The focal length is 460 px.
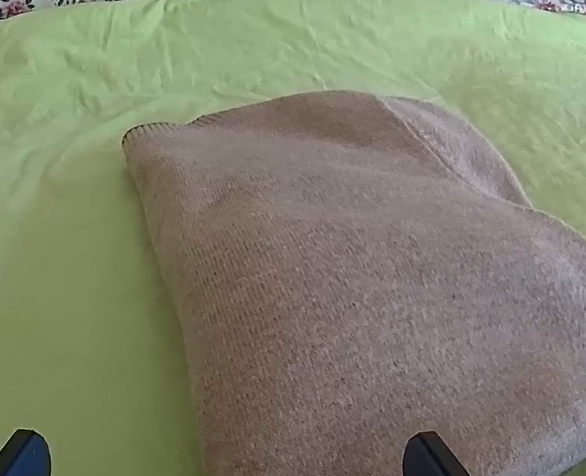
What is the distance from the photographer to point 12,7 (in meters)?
0.47

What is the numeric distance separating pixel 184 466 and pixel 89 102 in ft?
1.31

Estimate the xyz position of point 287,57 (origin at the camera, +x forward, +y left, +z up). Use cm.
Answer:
(49.5, 0.1, 20.4)

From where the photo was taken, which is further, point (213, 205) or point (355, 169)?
point (355, 169)

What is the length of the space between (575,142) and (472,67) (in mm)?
169

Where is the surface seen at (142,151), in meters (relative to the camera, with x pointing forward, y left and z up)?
(0.298, 0.100, 0.061)

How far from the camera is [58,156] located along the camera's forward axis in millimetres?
365

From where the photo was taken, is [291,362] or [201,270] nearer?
[291,362]

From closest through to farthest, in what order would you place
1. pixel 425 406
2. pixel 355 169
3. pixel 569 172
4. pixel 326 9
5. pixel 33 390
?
pixel 425 406 < pixel 33 390 < pixel 355 169 < pixel 569 172 < pixel 326 9

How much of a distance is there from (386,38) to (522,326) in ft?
1.45

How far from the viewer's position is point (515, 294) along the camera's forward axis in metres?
0.19

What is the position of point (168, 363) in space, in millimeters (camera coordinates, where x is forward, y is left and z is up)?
(207, 59, -59)

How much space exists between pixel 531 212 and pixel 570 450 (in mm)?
129

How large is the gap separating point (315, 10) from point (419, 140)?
1.081 feet

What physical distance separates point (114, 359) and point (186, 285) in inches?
2.42

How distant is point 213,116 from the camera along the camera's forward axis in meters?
0.34

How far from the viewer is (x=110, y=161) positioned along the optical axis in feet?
1.15

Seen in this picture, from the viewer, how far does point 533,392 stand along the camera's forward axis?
0.16 meters

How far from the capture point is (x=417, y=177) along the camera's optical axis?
0.836 ft

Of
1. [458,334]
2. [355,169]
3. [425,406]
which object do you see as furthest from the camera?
[355,169]

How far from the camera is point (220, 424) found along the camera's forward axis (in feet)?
0.47

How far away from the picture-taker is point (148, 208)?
0.27 metres

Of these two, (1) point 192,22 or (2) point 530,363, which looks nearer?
(2) point 530,363
